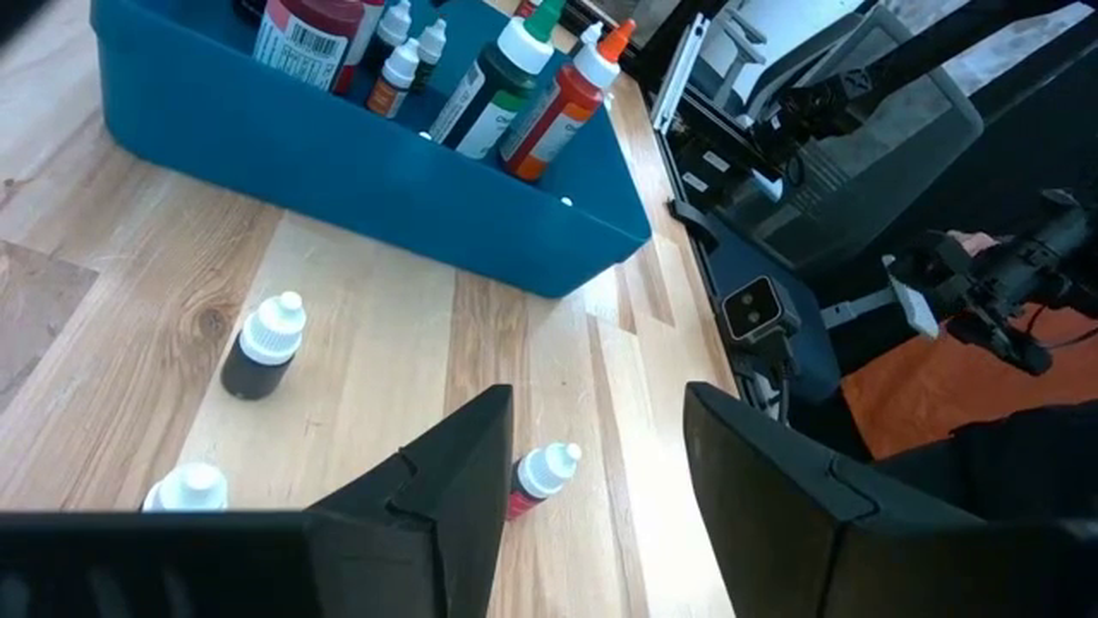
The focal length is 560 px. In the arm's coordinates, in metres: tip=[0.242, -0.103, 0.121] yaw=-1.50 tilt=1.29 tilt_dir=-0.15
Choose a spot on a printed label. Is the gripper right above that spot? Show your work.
Printed label: pixel (299, 48)
Spot straight below the gripper: (345, 616)
Error right in the image: about -0.107 m
Error up in the image: about 0.179 m
Image right, in the arm's axes = (cos(yaw), sin(yaw)) = (cos(-1.50), sin(-1.50)) = (0.071, -0.997)
Image up, in the arm's axes = (-sin(yaw), cos(yaw)) = (0.997, 0.071)
Move = error right * image right + error up * image up = -0.107 * (0.071, -0.997) + 0.179 * (0.997, 0.071) = (0.171, 0.119) m
Goal = tip + move = (0.242, -0.103) + (0.171, 0.119) = (0.413, 0.016) m
Distance to move = sqrt(0.171^2 + 0.119^2) = 0.208 m
Lined up (within 0.02 m)? 0.208 >= 0.02, so no
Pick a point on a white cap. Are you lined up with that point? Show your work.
White cap: pixel (271, 328)
Spot straight below the gripper: (345, 616)
Error right in the image: about -0.060 m
Error up in the image: about 0.058 m
Image right, in the arm's axes = (cos(yaw), sin(yaw)) = (cos(-1.50), sin(-1.50)) = (0.071, -0.997)
Image up, in the arm's axes = (-sin(yaw), cos(yaw)) = (0.997, 0.071)
Move = error right * image right + error up * image up = -0.060 * (0.071, -0.997) + 0.058 * (0.997, 0.071) = (0.054, 0.064) m
Goal = tip + move = (0.242, -0.103) + (0.054, 0.064) = (0.296, -0.039) m
Distance to move = sqrt(0.054^2 + 0.064^2) = 0.084 m
Lined up (within 0.02 m)? 0.084 >= 0.02, so no
